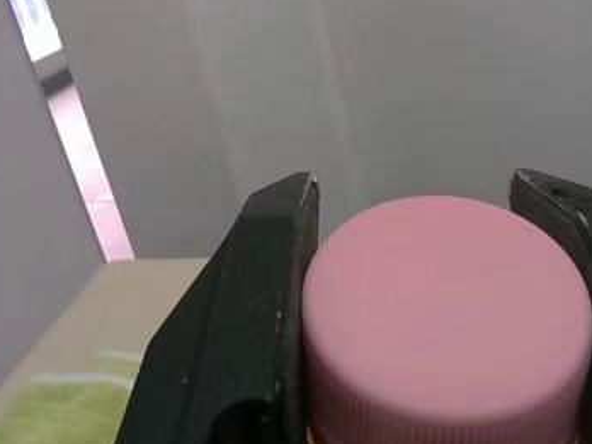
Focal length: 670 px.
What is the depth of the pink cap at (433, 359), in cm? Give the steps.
Real span ≈ 2.8 cm
Edges: (307, 359), (591, 359)
Span in pixels = 591 - 307 = 284 px
Distance = focal length · real span / span in pixels = 670 · 2.8 / 284 = 6.6 cm
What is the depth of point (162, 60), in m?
0.793
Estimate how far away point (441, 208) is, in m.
0.081
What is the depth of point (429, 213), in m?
0.080
